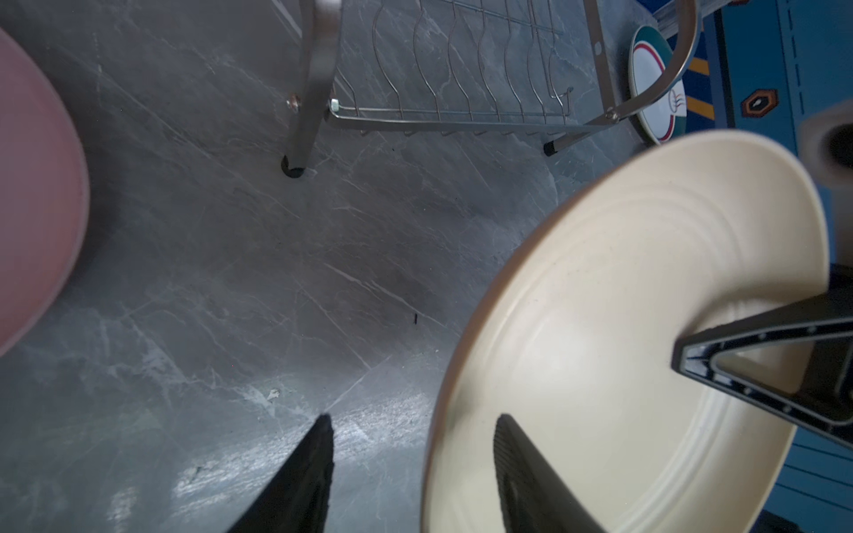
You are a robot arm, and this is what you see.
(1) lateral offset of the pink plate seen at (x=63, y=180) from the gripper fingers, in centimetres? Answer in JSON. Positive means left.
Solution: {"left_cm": 18}
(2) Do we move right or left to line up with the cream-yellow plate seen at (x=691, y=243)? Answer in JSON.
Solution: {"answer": "right"}
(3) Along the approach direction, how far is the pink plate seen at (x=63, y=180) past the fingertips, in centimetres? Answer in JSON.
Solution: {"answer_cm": 9}
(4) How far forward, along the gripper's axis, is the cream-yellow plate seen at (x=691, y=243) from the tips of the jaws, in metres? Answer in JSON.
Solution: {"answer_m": 0.05}
